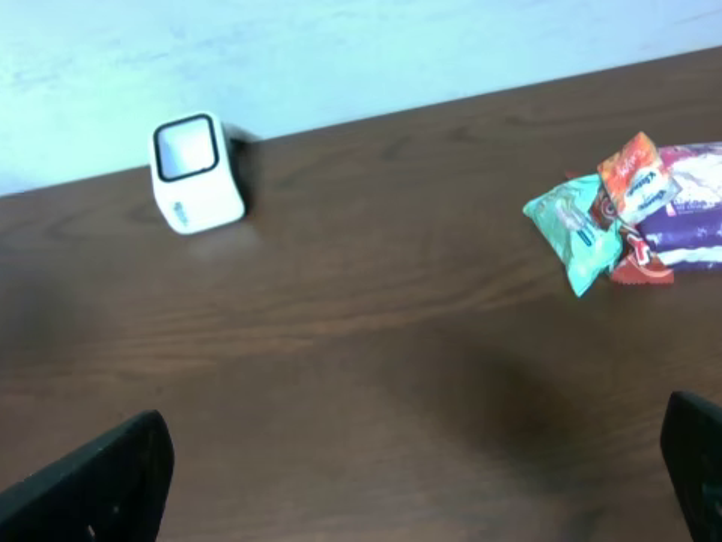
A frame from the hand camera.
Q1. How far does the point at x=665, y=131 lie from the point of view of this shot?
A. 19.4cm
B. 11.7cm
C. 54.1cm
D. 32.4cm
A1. C

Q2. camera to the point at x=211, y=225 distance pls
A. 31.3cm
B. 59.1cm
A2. B

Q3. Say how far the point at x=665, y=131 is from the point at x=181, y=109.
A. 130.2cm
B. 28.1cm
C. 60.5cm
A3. C

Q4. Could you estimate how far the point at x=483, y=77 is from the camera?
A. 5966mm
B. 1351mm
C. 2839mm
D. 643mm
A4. D

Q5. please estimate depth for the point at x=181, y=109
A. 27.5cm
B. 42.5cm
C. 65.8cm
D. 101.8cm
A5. C

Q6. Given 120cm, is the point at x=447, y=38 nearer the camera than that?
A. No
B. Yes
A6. B

